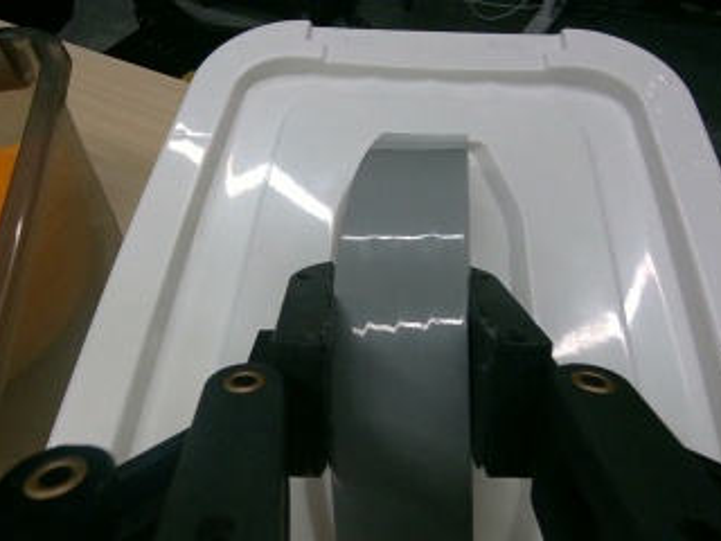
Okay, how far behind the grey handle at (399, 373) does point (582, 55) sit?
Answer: 12.0 cm
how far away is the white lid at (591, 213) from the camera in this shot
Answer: 16.8 cm
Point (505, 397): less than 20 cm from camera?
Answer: yes
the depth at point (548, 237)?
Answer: 16.4 cm
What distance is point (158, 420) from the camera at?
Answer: 12.1 cm
